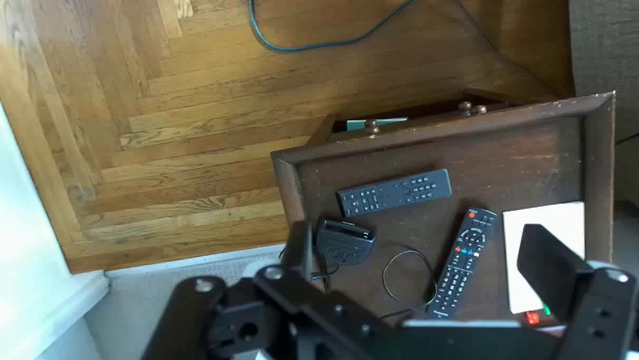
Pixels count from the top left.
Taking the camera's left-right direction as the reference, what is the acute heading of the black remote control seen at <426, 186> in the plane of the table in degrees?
16
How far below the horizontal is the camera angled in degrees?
72
